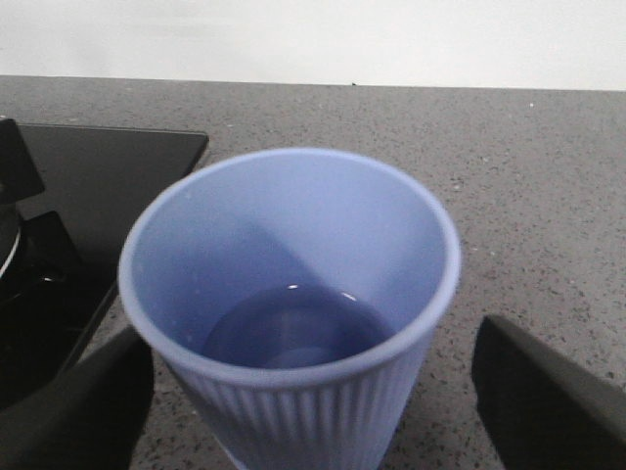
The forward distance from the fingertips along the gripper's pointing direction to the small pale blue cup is 0.05 meters.
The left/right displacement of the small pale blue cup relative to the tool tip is 0.02 meters left.
